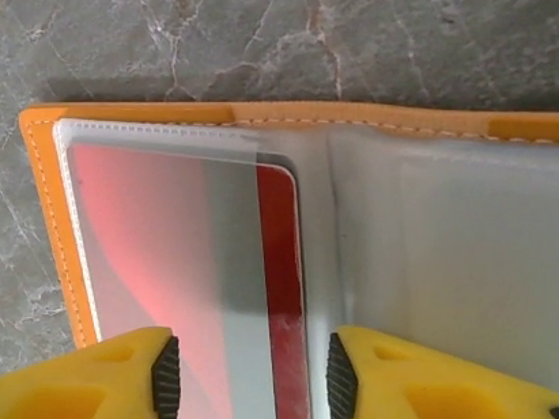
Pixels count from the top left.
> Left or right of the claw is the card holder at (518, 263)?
right
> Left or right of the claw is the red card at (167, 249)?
left
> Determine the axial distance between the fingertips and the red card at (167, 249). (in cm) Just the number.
1.7
